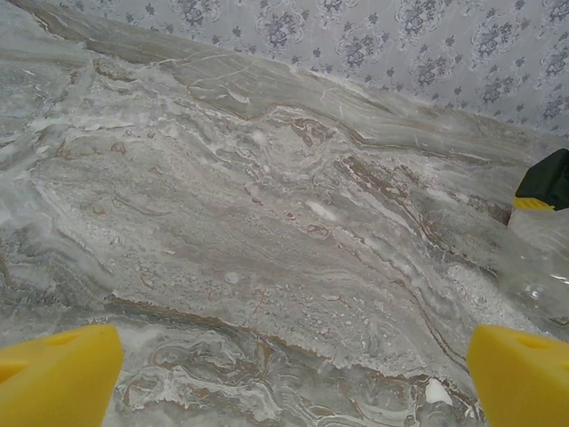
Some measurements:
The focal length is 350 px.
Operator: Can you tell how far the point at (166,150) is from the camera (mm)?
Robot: The depth is 337 mm.
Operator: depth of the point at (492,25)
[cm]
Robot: It's 46.4 cm away.
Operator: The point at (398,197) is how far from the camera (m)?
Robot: 0.382 m from the camera.
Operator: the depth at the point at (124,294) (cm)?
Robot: 24.7 cm from the camera.
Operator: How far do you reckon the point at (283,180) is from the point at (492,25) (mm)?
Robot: Just about 373 mm.
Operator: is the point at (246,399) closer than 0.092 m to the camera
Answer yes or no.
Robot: no
